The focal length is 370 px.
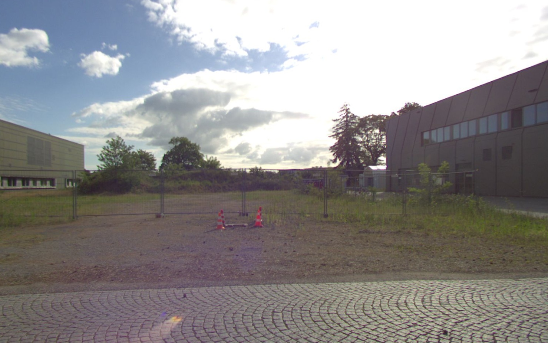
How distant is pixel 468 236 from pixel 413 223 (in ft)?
10.4

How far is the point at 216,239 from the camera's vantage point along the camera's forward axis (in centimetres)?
962

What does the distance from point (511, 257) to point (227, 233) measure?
6.75m

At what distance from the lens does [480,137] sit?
35.6m

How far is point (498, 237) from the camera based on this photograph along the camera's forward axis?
10.3 metres

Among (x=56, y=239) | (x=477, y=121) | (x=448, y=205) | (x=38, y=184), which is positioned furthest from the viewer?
(x=38, y=184)

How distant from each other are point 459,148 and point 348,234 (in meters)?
32.4

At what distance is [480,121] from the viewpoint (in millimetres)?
36383

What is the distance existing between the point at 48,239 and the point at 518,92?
34.5 meters

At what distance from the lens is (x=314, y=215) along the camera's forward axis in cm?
1599

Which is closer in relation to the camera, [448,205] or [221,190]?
[448,205]

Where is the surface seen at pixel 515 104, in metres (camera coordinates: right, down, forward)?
(19.56, -5.24, 31.71)

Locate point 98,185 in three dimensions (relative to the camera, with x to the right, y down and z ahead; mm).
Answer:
(-24579, 1899, 50038)

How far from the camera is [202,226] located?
12422mm

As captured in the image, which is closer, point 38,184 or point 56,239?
point 56,239

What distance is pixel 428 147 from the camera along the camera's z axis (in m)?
43.6

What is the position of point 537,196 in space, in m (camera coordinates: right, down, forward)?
(19.86, 1.89, 29.40)

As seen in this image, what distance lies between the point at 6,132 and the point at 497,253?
60263 mm

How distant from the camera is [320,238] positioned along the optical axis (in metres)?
9.84

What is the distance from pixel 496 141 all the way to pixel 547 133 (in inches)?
196

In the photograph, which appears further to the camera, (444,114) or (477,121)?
(444,114)

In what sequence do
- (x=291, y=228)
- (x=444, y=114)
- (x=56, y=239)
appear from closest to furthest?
(x=56, y=239) < (x=291, y=228) < (x=444, y=114)

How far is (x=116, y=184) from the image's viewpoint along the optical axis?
50.7m
